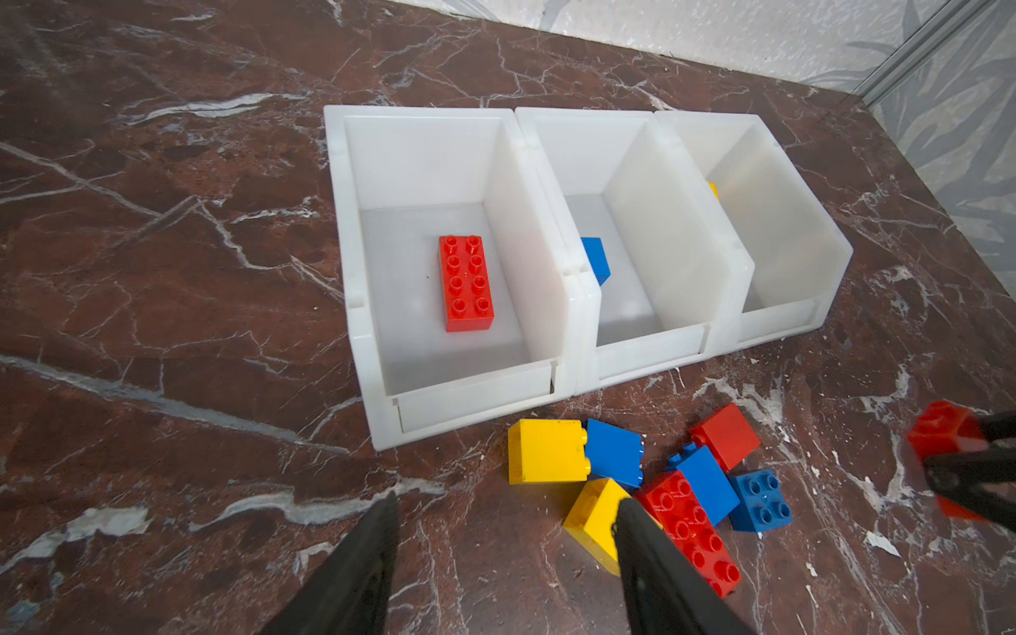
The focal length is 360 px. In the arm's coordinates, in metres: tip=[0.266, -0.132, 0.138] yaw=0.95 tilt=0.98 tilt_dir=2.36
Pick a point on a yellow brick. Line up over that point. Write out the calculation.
Yellow brick: pixel (545, 442)
Spot straight below the gripper: (448, 521)
Error right in the image ≈ 0.049 m
Error up in the image ≈ 0.038 m
Image right, in the arm's axes = (cos(yaw), sin(yaw)) = (cos(0.95), sin(0.95)) = (0.582, 0.813)
Image up, in the arm's axes = (-sin(yaw), cos(yaw)) = (-0.813, 0.582)
Move = error right × image right + error up × image up = 0.049 × (0.582, 0.813) + 0.038 × (-0.813, 0.582) = (-0.002, 0.062) m
Goal = tip + move = (0.266, -0.132) + (-0.002, 0.062) = (0.264, -0.070) m
Distance to move = √((-0.002)² + 0.062²) = 0.062 m
Already lined up (within 0.02 m)? 0.062 ≥ 0.02, so no
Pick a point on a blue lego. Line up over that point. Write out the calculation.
Blue lego: pixel (763, 512)
Spot straight below the gripper: (448, 521)
Error right in the image ≈ 0.203 m
Error up in the image ≈ 0.004 m
Image right, in the arm's axes = (cos(yaw), sin(yaw)) = (cos(0.95), sin(0.95)) = (0.582, 0.813)
Image up, in the arm's axes = (-sin(yaw), cos(yaw)) = (-0.813, 0.582)
Move = error right × image right + error up × image up = 0.203 × (0.582, 0.813) + 0.004 × (-0.813, 0.582) = (0.115, 0.167) m
Goal = tip + move = (0.266, -0.132) + (0.115, 0.167) = (0.381, 0.035) m
Distance to move = √(0.115² + 0.167²) = 0.203 m
Already lined up (within 0.02 m)? 0.203 ≥ 0.02, so no
